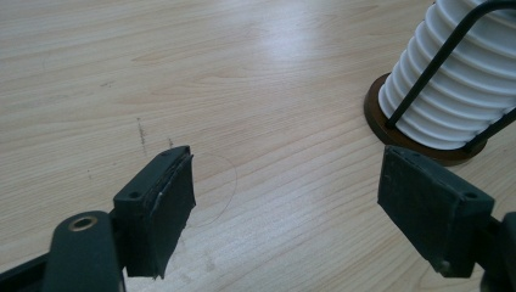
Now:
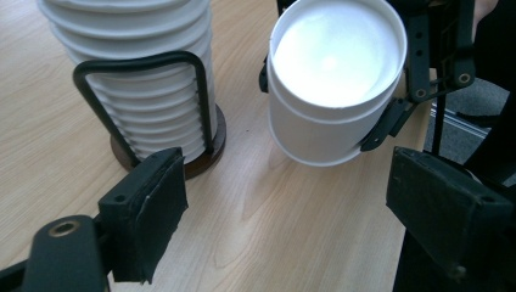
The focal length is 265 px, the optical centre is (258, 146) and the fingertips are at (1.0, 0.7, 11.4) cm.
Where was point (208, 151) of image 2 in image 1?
[465, 149]
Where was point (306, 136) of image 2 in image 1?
out of view
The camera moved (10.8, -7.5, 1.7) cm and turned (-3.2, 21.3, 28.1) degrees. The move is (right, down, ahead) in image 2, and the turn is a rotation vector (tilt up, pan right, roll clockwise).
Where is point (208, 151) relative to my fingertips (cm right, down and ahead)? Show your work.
In image 1: (465, 149)
Lens distortion: small
Corrected for the turn = (465, 149) rotated by (3.2, -21.3, -28.1) degrees = (320, 75)
Parallax in x = 320 - 208 = 112 px
Pixels from centre = 320 - 258 = 62 px
Depth = (focal length × move right - pixels from centre × move ahead) / parallax = (265 × 10.8 - 62 × 1.7) / 112 = (2862 - 105.4) / 112 = 2756.6 / 112 = 24.6 cm
Right of the camera = (x - centre x) × depth / focal length = (208 - 258) × 24.6 / 265 = -4.6 cm
Down from the camera = (y - centre y) × depth / focal length = (151 - 146) × 24.6 / 265 = 0.5 cm
From the fingertips = (right, down, depth) - fingertips = (-4.6, 0.5, 24.6) - (1.0, 0.7, 11.4) = (-5.6, -0.2, 13.2) cm
Between the fingers? no
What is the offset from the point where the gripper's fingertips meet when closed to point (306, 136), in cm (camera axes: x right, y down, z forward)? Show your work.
In image 1: out of view, so can't triangulate
Depth by eye ≈ 14.0 cm
Right of the camera = (x - centre x) × depth / focal length = (306 - 258) × 14.0 / 265 = 2.5 cm
Down from the camera = (y - centre y) × depth / focal length = (136 - 146) × 14.0 / 265 = -0.5 cm
From the fingertips = (right, down, depth) - fingertips = (2.5, -0.5, 14.0) - (1.0, 0.7, 11.4) = (1.5, -1.2, 2.6) cm
Between the fingers? no
